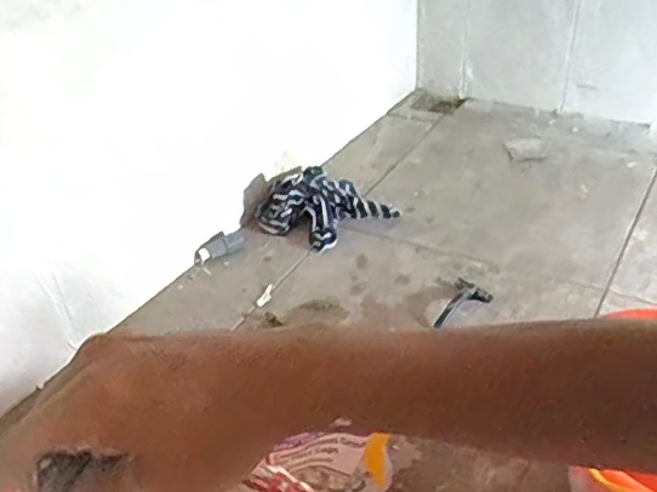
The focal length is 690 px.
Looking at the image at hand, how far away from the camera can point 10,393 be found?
0.998 meters

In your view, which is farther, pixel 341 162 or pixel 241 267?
pixel 341 162

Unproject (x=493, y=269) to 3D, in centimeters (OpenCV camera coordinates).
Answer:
(27.9, 4.1, 119.4)

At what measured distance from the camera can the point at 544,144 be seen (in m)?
1.590

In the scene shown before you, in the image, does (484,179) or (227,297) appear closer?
(227,297)

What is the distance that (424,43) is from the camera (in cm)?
177.7

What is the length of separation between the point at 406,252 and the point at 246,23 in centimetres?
54.6

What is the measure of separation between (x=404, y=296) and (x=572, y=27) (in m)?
0.796

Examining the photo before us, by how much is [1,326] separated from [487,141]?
3.577 ft

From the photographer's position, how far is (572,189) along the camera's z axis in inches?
56.98

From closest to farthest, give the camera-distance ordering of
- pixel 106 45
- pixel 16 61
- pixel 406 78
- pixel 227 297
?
pixel 16 61
pixel 106 45
pixel 227 297
pixel 406 78

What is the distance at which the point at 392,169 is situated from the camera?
1460mm

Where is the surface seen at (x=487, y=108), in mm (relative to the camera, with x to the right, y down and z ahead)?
(393, -339, 1761)

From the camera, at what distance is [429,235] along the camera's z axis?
4.263 feet

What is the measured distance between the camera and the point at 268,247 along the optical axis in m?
1.293

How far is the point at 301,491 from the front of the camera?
40.5 centimetres

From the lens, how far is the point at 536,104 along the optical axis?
1.710 m

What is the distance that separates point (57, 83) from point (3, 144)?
13.0 centimetres

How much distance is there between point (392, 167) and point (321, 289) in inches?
15.42

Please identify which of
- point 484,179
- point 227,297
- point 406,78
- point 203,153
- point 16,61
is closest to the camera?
point 16,61

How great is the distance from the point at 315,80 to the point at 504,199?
1.747 feet

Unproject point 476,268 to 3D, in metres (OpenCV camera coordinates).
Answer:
(0.252, 0.039, 1.198)

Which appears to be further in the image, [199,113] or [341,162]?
[341,162]
